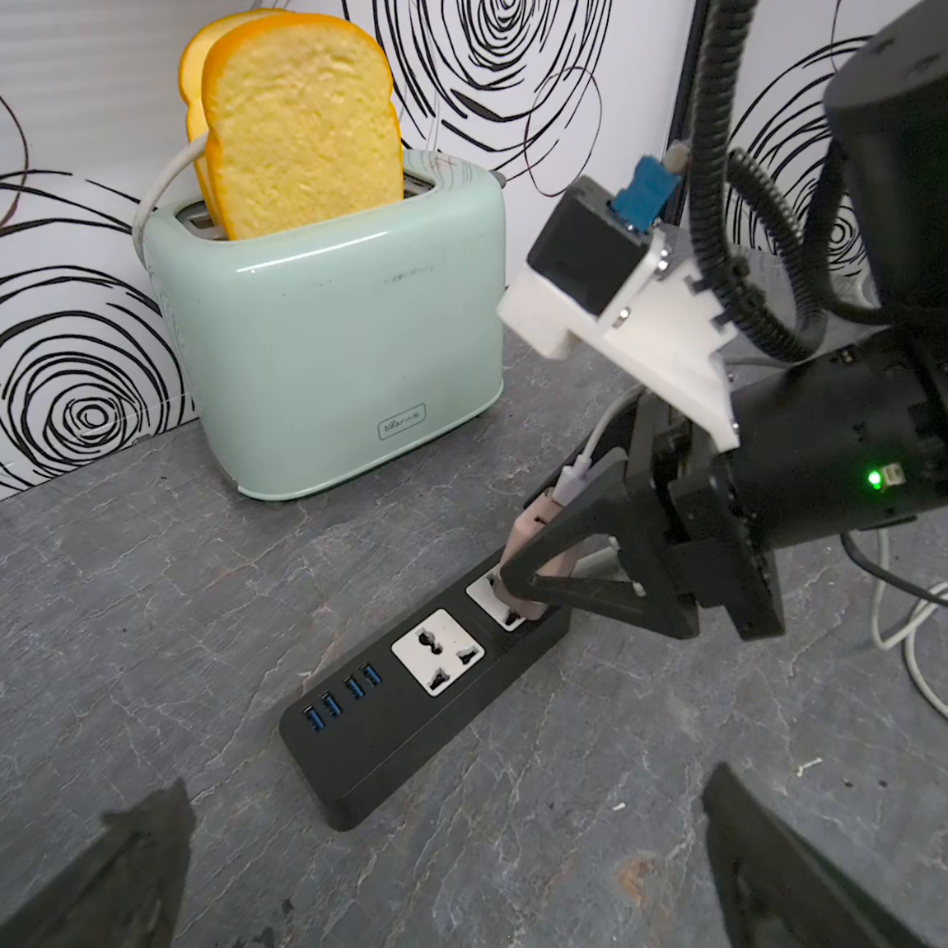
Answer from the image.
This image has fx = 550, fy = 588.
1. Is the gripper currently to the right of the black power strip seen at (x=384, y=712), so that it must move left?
yes
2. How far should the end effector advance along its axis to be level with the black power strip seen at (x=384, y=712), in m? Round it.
Along where the gripper points, the separation between its tips and the black power strip seen at (x=384, y=712) is 0.12 metres.
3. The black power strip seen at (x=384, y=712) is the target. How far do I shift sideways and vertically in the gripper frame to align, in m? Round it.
To line the gripper up with the black power strip seen at (x=384, y=712) in its own frame, it should move 0.03 metres to the left and 0.10 metres down.
